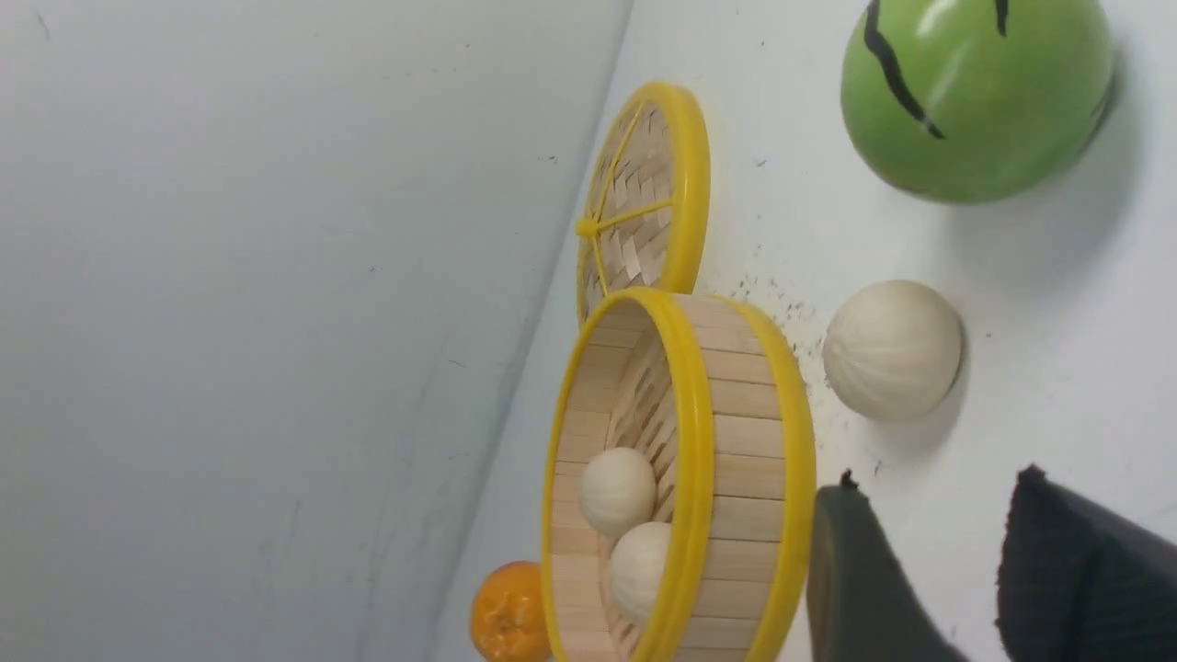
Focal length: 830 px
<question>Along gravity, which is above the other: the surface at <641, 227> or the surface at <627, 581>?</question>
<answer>The surface at <627, 581></answer>
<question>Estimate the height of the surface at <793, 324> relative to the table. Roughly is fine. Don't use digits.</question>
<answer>Zero inches</answer>
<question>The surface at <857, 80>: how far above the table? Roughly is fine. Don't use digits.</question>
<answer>Three inches</answer>
